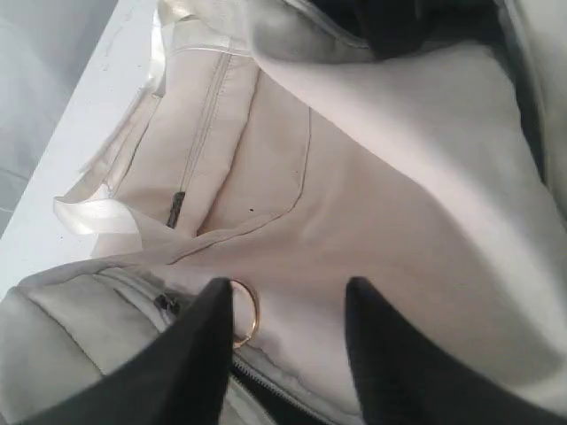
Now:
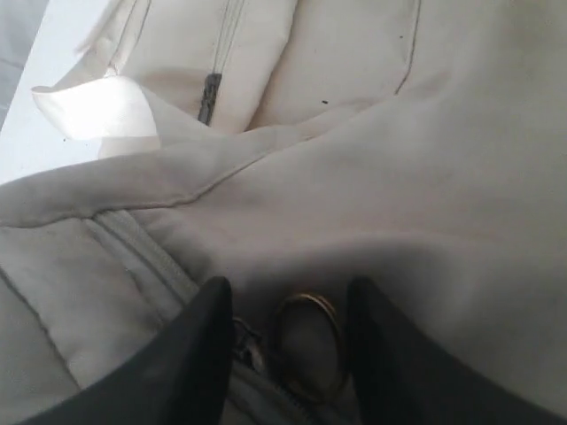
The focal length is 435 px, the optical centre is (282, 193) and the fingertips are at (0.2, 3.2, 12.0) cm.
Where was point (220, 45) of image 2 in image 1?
[185, 173]
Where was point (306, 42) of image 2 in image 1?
[238, 169]
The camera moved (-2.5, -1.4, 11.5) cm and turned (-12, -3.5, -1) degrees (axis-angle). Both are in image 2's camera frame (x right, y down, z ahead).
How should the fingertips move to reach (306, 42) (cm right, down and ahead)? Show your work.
In image 1: (238, 169)
Lens distortion: small
Corrected for the turn = (238, 169) rotated by (12, 3.5, 1) degrees = (265, 75)
Shift in x = 265 - 306 = -41 px
Pixels from centre = 265 - 282 = -17 px
Depth = (focal length * move right - pixels from centre * move ahead) / shift = (435 * (-2.5) - (-17) * 11.5) / (-41) = (-1087.5 - (-195.5)) / (-41) = -892 / (-41) = 21.8 cm
Right of the camera = (x - centre x) * depth / focal length = (306 - 282) * 21.8 / 435 = 1.2 cm
Down from the camera = (y - centre y) * depth / focal length = (42 - 193) * 21.8 / 435 = -7.6 cm
Offset = (right, down, depth) - fingertips = (1.2, -7.6, 21.8) - (0.2, 3.2, 12.0) = (1.0, -10.8, 9.8) cm
Is that point where the fingertips would close? no
